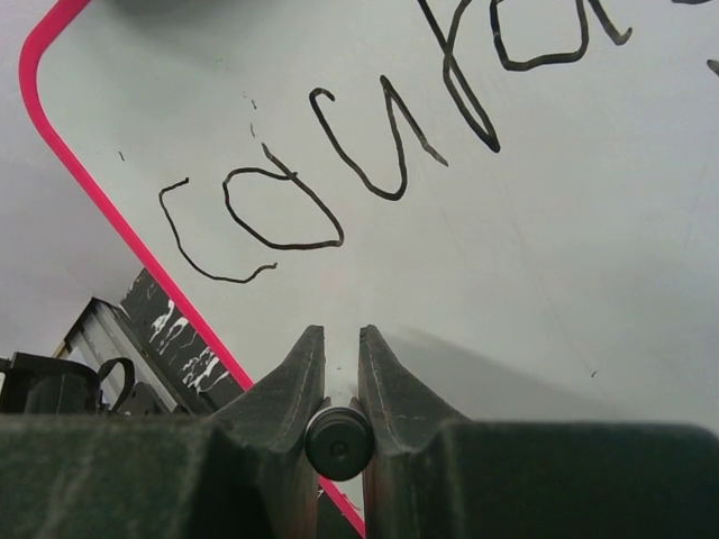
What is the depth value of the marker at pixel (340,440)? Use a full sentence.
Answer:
Seen from the camera, the marker at pixel (340,440) lies at a depth of 86mm.
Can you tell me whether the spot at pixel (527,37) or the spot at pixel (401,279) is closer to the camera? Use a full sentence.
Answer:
Looking at the spot at pixel (527,37) and the spot at pixel (401,279), the camera sits closer to the spot at pixel (527,37).
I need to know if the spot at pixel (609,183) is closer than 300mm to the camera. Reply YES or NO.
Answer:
YES.
